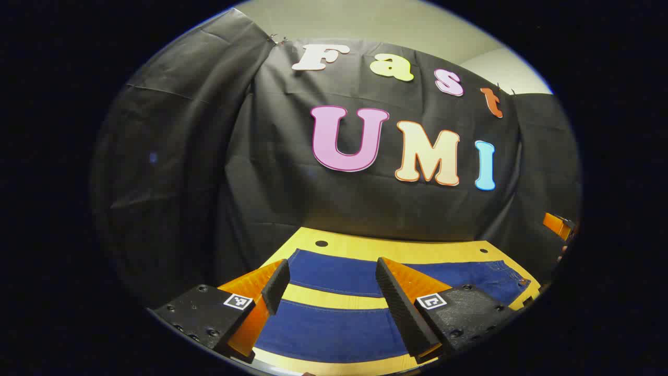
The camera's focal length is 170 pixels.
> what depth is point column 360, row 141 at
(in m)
0.593
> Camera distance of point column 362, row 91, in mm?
554
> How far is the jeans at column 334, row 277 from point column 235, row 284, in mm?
323
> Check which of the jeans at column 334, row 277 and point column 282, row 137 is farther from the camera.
point column 282, row 137
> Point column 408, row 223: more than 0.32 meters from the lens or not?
yes
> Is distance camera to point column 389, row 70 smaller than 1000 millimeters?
yes
